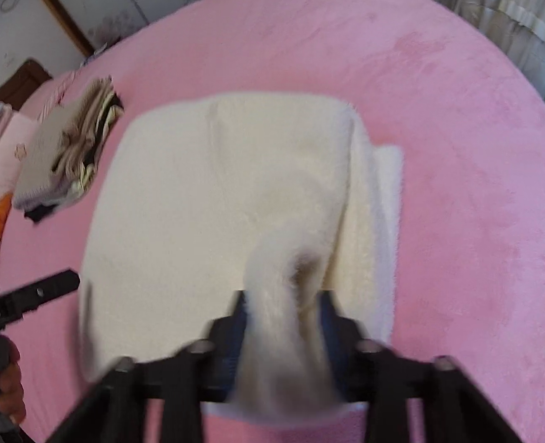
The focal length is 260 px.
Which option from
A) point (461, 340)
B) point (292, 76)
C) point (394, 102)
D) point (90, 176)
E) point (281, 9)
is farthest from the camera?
point (281, 9)

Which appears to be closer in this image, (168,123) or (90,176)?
(168,123)

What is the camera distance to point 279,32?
0.418 meters

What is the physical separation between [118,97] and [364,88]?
53.7 cm

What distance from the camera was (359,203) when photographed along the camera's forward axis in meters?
0.180

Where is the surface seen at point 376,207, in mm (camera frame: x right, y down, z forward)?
(79, -11, 183)

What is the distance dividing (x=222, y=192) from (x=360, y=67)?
26.9 centimetres

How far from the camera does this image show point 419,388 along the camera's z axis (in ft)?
0.197

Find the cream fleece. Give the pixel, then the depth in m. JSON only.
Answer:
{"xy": [207, 202], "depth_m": 0.216}

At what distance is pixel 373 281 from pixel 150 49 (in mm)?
932

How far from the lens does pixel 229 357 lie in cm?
7.8

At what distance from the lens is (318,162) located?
19.6 cm

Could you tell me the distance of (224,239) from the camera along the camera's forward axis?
201 mm

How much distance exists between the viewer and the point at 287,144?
0.695 feet

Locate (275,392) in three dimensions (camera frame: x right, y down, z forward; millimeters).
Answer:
(0, 88, 112)

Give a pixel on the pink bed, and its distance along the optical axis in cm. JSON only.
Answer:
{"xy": [471, 215], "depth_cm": 18.0}

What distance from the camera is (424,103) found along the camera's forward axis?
0.802ft

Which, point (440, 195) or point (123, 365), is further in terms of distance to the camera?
point (440, 195)

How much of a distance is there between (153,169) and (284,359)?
0.744 ft
